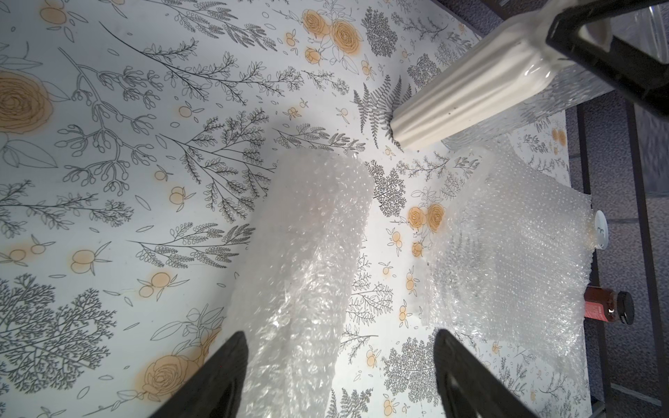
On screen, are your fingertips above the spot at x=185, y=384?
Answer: Yes.
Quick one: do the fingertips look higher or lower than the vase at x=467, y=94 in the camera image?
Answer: Lower.
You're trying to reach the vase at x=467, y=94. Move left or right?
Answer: Right.
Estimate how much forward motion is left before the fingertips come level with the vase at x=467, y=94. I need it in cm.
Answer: Roughly 16.5 cm.
